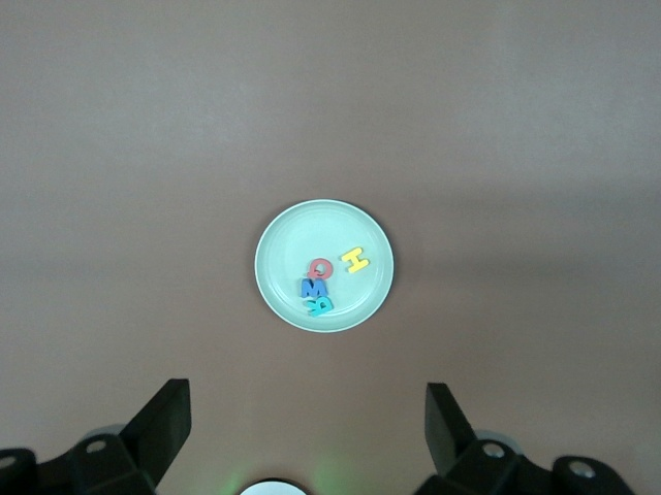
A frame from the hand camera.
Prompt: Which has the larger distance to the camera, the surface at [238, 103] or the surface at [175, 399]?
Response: The surface at [238, 103]

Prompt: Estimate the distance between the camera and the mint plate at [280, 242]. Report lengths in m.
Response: 0.588m

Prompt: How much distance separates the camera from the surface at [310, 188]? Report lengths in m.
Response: 0.574m

